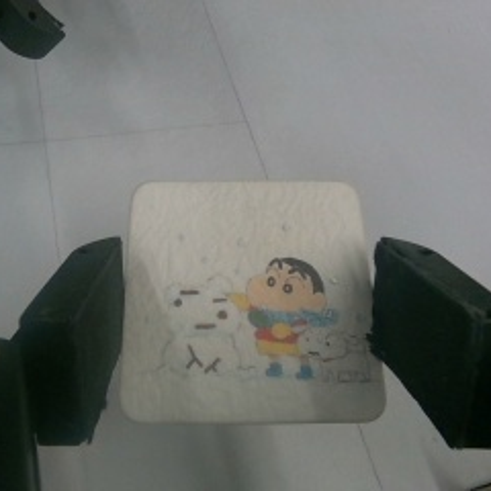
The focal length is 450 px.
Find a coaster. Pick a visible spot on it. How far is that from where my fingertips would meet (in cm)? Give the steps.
Where the fingertips would meet: at (245, 271), depth ≈ 11.2 cm
Coaster: at (248, 320), depth ≈ 8.6 cm
Ahead = object depth - fingertip depth = 8.6 - 11.2 = -2.6 cm
Right of the fingertips ≈ -0.1 cm
Down from the fingertips ≈ 0.8 cm
Distance = √(ahead² + right² + down²) = √((-2.6)² + (-0.1)² + 0.8²) = 2.7 cm
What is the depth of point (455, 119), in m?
0.234
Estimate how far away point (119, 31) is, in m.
0.225
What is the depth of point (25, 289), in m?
0.159
